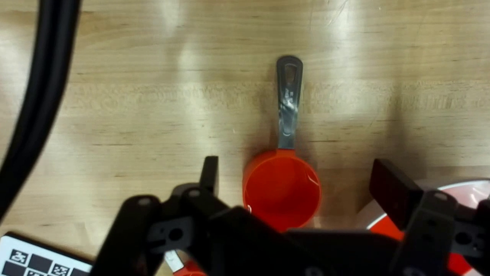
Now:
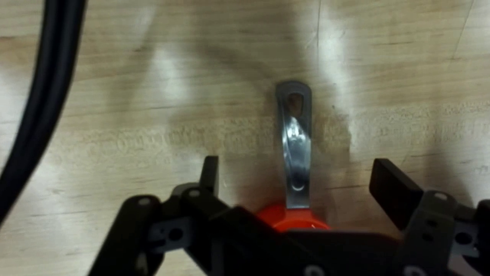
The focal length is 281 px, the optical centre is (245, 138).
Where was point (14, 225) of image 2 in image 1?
[80, 151]
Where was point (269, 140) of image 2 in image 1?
[269, 100]
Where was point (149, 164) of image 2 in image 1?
[180, 112]
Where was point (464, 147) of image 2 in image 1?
[419, 116]
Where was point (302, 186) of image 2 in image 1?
[290, 133]
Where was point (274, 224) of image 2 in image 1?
[267, 159]
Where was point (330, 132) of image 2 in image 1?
[315, 97]
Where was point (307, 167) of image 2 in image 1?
[296, 123]
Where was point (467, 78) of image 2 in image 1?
[423, 62]
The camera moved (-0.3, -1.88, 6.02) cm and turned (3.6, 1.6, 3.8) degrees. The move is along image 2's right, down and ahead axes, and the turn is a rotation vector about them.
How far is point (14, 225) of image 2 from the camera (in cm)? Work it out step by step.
Match in image 1: (80, 151)
Lens distortion: small
With the camera's turn undone = (80, 151) rotated by (-3.6, -1.6, -3.8) degrees = (70, 181)
Shift in x = 70 - 14 = 56 px
Pixels from centre = 70 - 245 = -175 px
Depth = (focal length × move right - pixels from centre × move ahead) / shift = (281 × (-0.3) - (-175) × 6.02) / 56 = (-84.3 - (-1053.5)) / 56 = 969.2 / 56 = 17.3 cm
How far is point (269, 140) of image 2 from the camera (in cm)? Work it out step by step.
Match in image 1: (269, 100)
Lens distortion: small
With the camera's turn undone = (269, 100) rotated by (-3.6, -1.6, -3.8) degrees = (259, 117)
Shift in y = 117 - 140 = -23 px
Pixels from centre = 117 - 138 = -21 px
Depth = (focal length × move down - pixels from centre × move ahead) / shift = (281 × (-1.88) - (-21) × 6.02) / (-23) = (-528.28 - (-126.42)) / (-23) = -401.86 / (-23) = 17.5 cm
